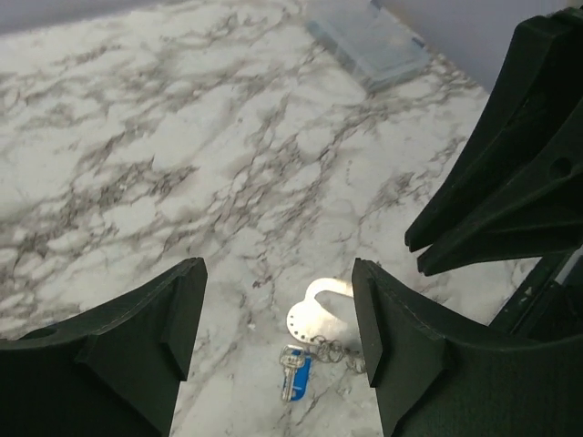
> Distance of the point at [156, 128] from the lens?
Around 47.0 cm.
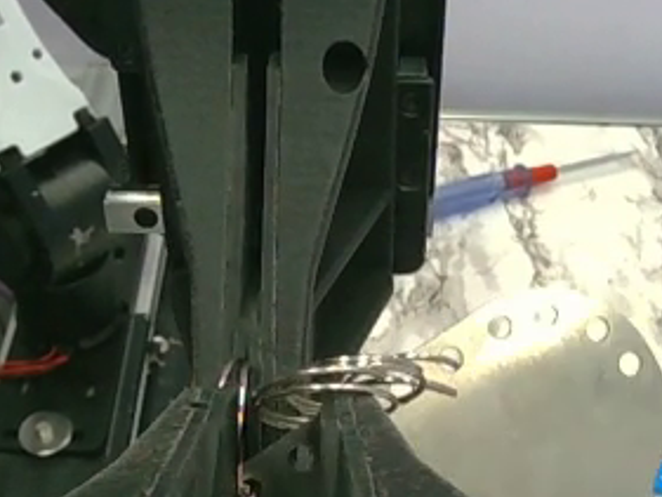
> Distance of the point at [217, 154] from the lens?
Around 16.7 cm.
